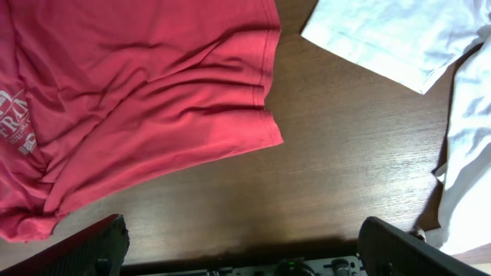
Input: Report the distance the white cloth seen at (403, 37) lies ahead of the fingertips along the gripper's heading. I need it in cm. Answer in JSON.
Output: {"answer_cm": 25.5}
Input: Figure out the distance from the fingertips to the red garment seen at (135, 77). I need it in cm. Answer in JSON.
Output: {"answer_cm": 33.7}
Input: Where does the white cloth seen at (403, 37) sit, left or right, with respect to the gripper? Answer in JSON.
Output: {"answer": "right"}
